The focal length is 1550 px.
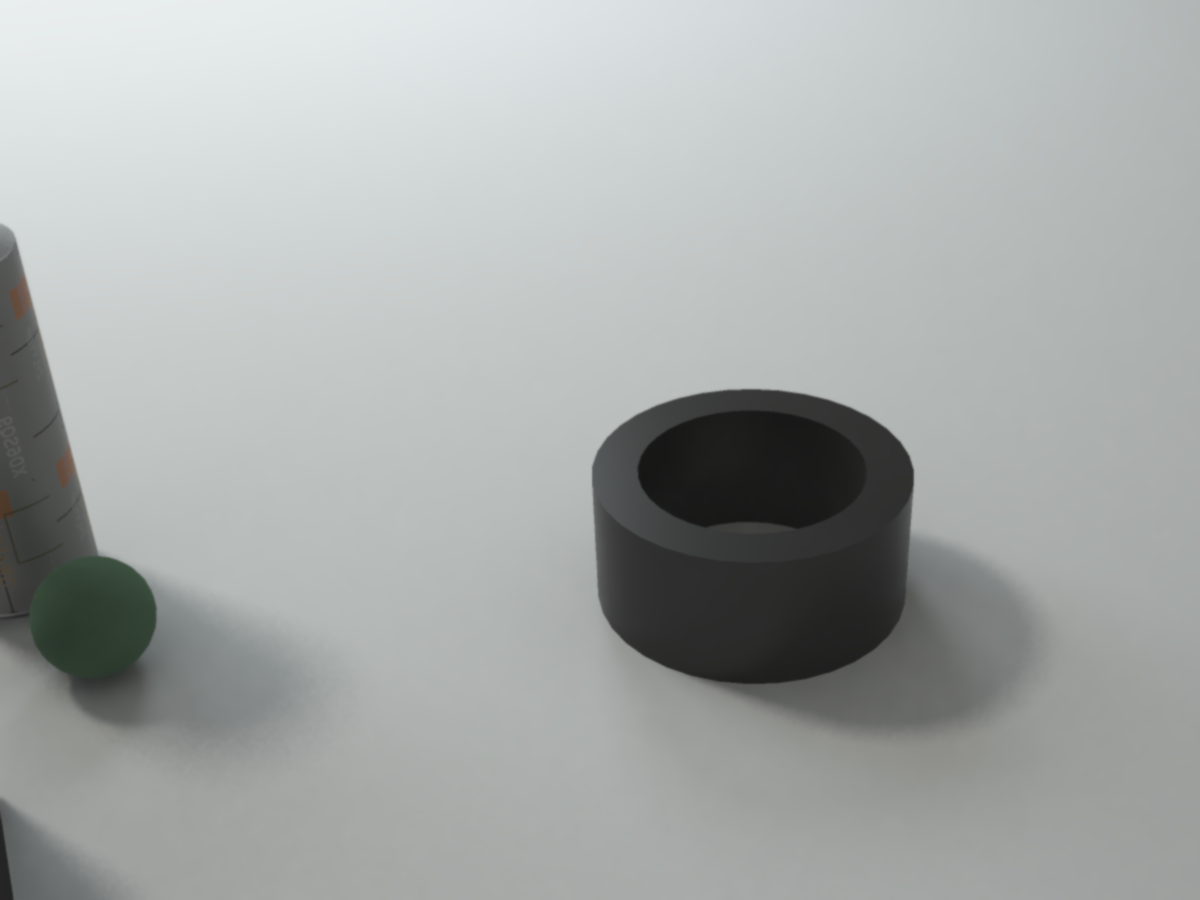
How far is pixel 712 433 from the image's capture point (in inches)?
21.76

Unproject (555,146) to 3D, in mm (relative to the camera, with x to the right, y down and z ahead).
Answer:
(-26, -178, 911)

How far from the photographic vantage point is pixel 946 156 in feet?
2.858

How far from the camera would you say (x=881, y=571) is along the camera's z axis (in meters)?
0.494

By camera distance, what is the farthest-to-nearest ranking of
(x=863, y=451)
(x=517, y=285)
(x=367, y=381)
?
(x=517, y=285)
(x=367, y=381)
(x=863, y=451)

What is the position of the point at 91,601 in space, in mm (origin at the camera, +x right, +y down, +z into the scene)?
(-161, 48, 492)

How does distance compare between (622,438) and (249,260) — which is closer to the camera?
(622,438)

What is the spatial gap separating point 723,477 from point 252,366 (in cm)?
24.4

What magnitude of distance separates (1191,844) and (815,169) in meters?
0.508

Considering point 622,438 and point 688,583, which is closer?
point 688,583

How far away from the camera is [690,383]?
665mm

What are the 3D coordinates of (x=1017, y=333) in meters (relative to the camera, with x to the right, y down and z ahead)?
(0.185, -0.052, 0.690)

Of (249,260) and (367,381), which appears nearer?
(367,381)

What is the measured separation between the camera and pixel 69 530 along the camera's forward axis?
540 mm

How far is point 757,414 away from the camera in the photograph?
0.550 meters

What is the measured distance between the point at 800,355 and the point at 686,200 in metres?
0.183

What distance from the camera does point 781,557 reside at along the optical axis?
0.474 meters

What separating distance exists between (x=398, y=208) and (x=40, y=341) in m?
0.348

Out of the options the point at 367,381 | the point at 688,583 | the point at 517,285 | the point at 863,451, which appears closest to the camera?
the point at 688,583

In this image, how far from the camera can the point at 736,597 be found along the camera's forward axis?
0.480 m

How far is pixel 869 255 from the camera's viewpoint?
766 mm

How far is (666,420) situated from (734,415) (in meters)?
0.025

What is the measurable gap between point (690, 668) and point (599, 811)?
6.6 centimetres
